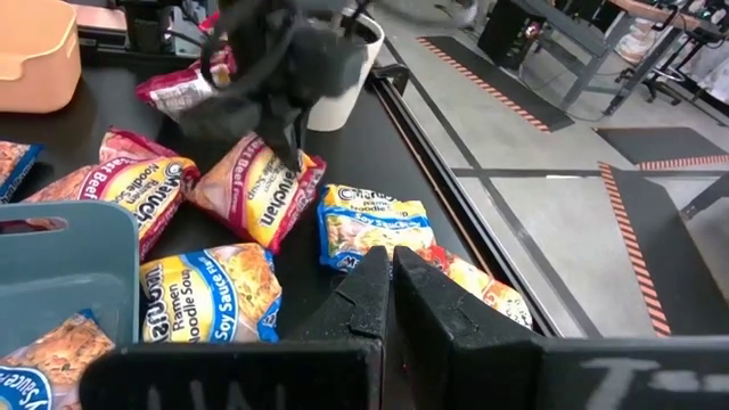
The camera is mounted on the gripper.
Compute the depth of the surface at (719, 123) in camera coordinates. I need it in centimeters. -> 374.4 cm
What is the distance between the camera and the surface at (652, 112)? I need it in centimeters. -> 350.8 cm
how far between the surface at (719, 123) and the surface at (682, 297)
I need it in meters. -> 3.141 m
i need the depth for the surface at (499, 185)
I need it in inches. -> 81.2 in
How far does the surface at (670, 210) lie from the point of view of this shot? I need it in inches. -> 91.5 in
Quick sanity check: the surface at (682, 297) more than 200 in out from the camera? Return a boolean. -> false
